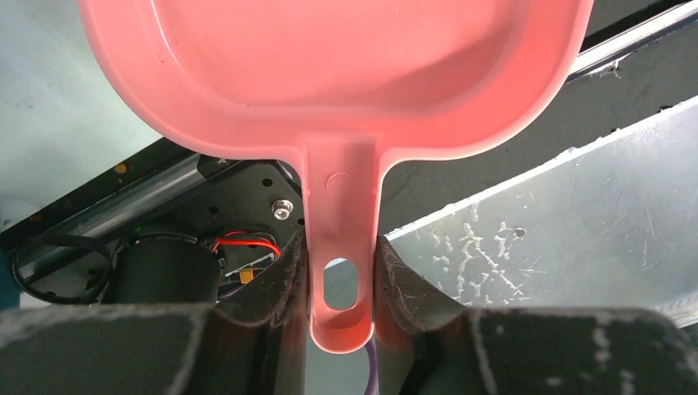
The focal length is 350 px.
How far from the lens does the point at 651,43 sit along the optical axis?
0.200 meters

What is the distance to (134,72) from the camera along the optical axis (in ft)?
0.350

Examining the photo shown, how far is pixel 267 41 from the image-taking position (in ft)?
0.409

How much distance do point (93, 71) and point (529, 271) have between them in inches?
14.53

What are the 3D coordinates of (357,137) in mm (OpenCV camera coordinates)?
(2, -20, 115)

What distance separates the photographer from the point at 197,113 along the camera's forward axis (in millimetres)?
119

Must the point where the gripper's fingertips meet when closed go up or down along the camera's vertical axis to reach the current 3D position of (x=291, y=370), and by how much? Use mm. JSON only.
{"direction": "down", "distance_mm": 21}

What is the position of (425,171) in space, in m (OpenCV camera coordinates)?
(0.050, -0.018, 0.237)

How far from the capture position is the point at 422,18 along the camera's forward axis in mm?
124

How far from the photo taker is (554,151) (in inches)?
9.54

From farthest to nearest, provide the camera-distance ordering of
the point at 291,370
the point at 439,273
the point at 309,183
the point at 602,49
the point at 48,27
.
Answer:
the point at 439,273 > the point at 602,49 > the point at 48,27 > the point at 309,183 > the point at 291,370

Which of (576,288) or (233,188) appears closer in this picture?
(233,188)

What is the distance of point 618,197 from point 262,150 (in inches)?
12.01

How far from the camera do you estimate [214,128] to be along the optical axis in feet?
0.382

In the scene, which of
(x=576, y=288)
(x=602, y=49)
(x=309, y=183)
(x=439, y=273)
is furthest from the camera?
(x=576, y=288)

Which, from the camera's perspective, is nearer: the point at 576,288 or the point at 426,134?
the point at 426,134

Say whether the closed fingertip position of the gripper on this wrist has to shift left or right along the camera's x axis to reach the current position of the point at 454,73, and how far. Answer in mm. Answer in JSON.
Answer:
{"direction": "right", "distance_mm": 39}

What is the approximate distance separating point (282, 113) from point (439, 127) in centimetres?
5.6

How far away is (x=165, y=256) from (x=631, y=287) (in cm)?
47.6

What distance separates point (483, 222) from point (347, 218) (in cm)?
19.1

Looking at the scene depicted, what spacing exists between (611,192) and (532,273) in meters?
0.105

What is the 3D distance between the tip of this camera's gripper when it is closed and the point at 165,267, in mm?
120

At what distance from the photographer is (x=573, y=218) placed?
297mm

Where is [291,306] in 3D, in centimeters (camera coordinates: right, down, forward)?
(-1.3, 2.4, 8.0)

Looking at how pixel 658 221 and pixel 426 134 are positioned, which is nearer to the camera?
pixel 426 134

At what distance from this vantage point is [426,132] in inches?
4.76

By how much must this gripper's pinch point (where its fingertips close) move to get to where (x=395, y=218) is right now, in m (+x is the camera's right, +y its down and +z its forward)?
(0.034, -0.003, 0.112)
